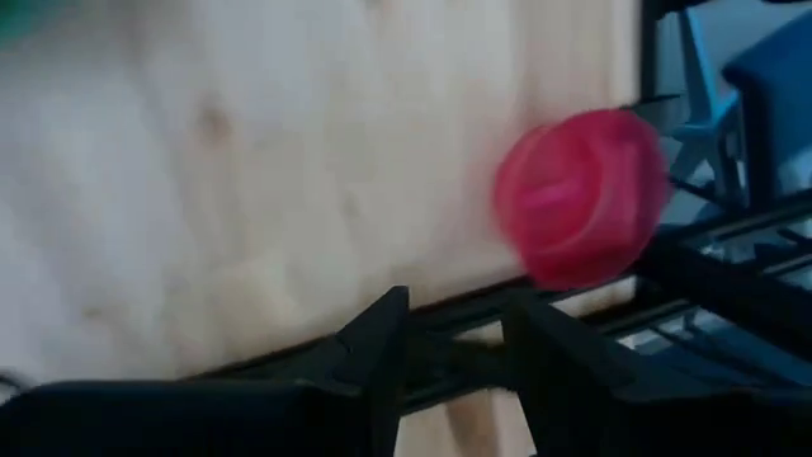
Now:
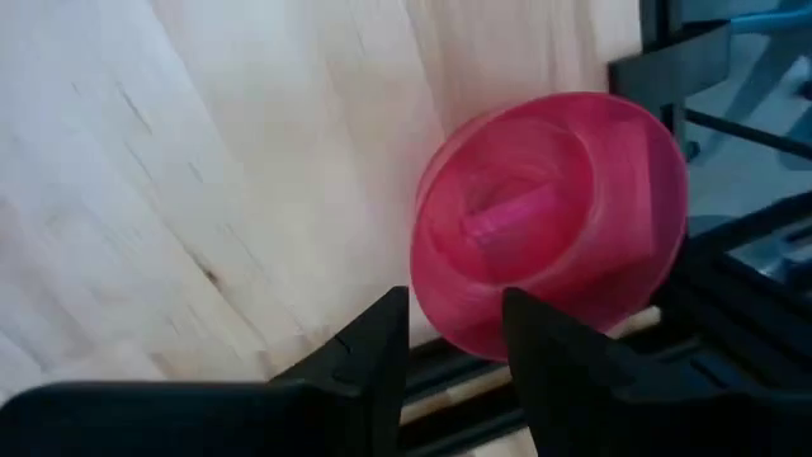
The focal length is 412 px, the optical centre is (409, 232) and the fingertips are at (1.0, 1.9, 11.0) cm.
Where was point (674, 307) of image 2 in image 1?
[646, 277]
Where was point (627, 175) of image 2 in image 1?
[623, 180]
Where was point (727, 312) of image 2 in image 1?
[684, 275]
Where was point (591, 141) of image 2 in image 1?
[605, 149]
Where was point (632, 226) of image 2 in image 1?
[622, 218]
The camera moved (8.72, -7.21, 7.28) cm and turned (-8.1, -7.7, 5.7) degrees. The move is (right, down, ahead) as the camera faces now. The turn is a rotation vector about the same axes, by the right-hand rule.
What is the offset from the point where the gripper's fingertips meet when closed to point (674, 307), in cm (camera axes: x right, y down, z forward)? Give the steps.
Same point in image 1: (646, 277)
Lens distortion: small
Without the rotation = (646, 277) rotated by (8.1, 7.7, -5.7) degrees = (727, 191)
Shift in y = 191 − 307 = -116 px
Pixels from centre = 191 − 232 = -41 px
Depth = (focal length × move down − pixels from centre × move ahead) / shift = (412 × (-7.21) − (-41) × 7.28) / (-116) = (-2970.52 − (-298.48)) / (-116) = -2672.04 / (-116) = 23.0 cm
Right of the camera ≈ 15.0 cm
Down from the camera ≈ 4.2 cm
From the fingertips = (right, down, depth) − fingertips = (15.0, 4.2, 23.0) − (1.0, 1.9, 11.0) = (14.0, 2.3, 12.0) cm
Between the fingers? no
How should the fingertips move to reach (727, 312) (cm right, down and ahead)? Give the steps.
Same point in image 1: (684, 275)
Lens distortion: small
Without the rotation = (684, 275) rotated by (8.1, 7.7, -5.7) degrees = (773, 185)
Shift in y = 185 − 312 = -127 px
Pixels from centre = 185 − 232 = -47 px
Depth = (focal length × move down − pixels from centre × move ahead) / shift = (412 × (-7.21) − (-47) × 7.28) / (-127) = (-2970.52 − (-342.16)) / (-127) = -2628.36 / (-127) = 20.7 cm
Right of the camera ≈ 16.2 cm
Down from the camera ≈ 4.1 cm
From the fingertips = (right, down, depth) − fingertips = (16.2, 4.1, 20.7) − (1.0, 1.9, 11.0) = (15.2, 2.2, 9.7) cm
Between the fingers? no
